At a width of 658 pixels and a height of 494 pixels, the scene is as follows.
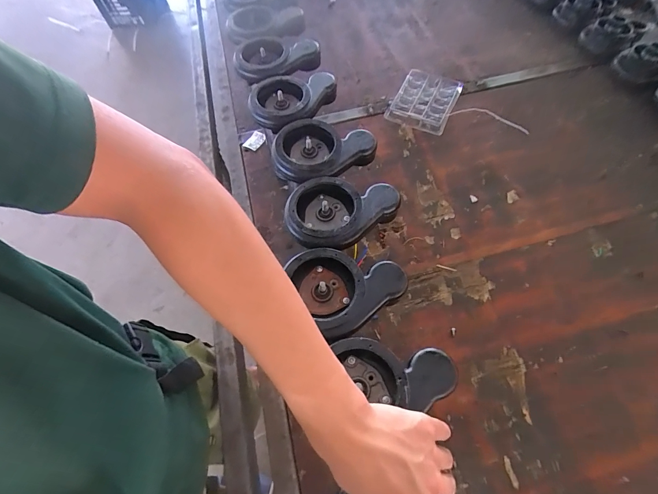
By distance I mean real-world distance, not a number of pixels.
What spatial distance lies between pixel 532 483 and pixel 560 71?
972 mm

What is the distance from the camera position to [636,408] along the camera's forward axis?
0.519 m

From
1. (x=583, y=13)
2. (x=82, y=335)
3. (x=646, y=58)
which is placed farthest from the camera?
(x=583, y=13)

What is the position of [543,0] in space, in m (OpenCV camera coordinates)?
(0.725, -0.829, 1.121)

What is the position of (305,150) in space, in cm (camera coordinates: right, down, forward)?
(-4.0, -16.3, 56.3)

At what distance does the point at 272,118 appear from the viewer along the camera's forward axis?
592mm

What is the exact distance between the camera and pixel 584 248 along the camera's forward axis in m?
0.656

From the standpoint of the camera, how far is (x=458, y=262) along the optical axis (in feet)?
2.124

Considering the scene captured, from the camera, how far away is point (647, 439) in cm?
49.9

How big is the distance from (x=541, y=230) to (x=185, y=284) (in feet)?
2.263

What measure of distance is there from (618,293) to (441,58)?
70.9cm

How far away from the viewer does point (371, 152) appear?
55.9 centimetres

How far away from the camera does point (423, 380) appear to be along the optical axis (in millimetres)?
371

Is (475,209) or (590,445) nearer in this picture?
(590,445)

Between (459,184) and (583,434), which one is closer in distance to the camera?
(583,434)

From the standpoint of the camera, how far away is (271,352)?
25.5 centimetres

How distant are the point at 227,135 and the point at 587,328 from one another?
2.790 feet

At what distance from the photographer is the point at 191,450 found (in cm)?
42.3

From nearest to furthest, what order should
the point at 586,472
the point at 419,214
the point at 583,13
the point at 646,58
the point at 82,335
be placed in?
the point at 82,335
the point at 586,472
the point at 419,214
the point at 646,58
the point at 583,13

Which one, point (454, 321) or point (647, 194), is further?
point (647, 194)

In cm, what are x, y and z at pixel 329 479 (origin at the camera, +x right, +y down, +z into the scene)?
(0.1, 33.4, 48.2)

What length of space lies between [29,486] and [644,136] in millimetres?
1146

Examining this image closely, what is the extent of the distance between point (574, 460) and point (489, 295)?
0.865 ft
